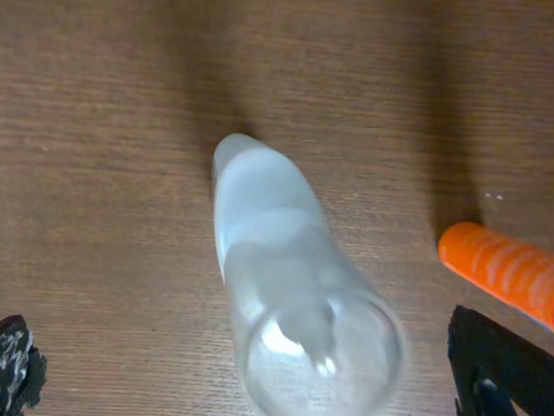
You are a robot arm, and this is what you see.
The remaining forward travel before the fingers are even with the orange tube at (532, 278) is 6 cm.
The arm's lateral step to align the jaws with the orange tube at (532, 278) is 12 cm right.
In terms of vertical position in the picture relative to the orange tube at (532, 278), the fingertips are further down.
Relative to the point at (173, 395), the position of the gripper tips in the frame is higher.
